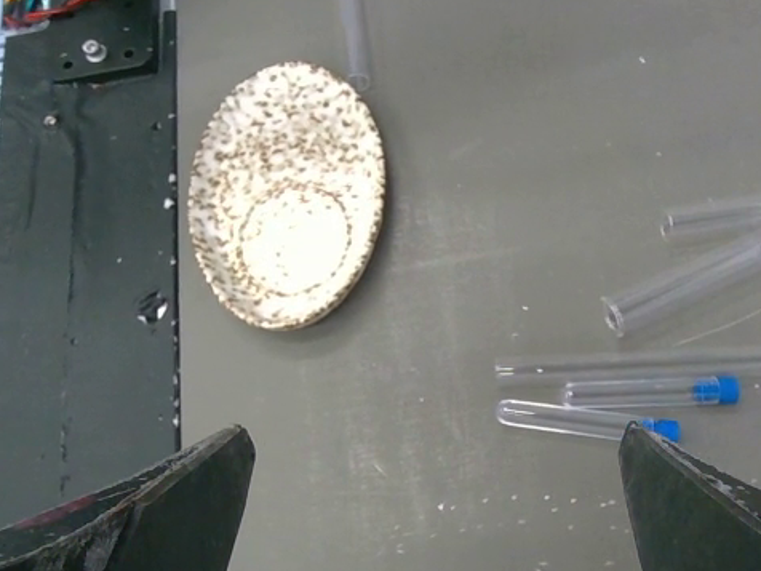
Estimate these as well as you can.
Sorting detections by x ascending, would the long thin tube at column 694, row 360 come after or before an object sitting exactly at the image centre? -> After
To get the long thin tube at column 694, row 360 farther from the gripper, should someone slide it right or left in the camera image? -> Right
